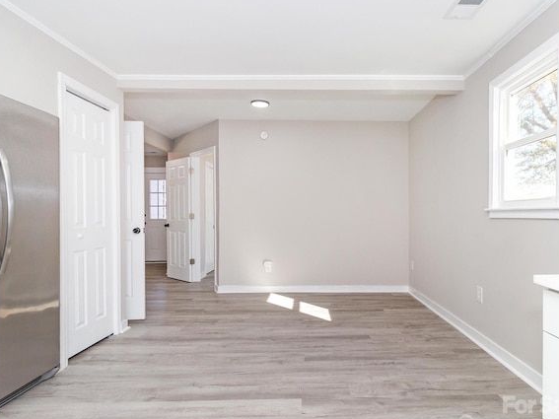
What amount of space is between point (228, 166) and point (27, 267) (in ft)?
9.49

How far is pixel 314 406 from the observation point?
1885 millimetres

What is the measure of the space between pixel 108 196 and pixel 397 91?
284 centimetres

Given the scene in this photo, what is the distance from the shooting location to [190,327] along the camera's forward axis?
3249 millimetres

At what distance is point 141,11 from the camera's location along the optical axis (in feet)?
6.96

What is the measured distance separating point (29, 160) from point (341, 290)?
3.81 metres

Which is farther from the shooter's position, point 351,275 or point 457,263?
point 351,275

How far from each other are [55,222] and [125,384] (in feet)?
3.96

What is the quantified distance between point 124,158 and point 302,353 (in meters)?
2.53

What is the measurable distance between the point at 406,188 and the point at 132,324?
386 centimetres

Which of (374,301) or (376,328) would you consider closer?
(376,328)

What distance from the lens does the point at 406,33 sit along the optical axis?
2305 millimetres

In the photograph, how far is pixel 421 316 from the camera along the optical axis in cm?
346

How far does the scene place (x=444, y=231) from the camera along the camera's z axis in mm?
3446

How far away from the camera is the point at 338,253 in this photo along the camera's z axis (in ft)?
15.2

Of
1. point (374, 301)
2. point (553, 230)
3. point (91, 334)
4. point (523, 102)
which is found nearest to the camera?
point (553, 230)

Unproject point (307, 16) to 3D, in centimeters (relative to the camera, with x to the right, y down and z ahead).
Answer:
(18, -125, 213)

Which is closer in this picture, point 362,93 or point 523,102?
point 523,102

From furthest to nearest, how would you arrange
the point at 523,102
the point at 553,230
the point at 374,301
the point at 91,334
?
the point at 374,301 > the point at 91,334 > the point at 523,102 > the point at 553,230

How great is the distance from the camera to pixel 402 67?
2.83 m

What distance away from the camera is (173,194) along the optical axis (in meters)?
5.64

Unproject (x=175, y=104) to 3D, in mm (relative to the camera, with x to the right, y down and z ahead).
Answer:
(-1244, -1269, 3991)

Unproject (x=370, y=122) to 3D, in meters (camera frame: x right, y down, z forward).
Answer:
(1.30, -1.24, 4.64)
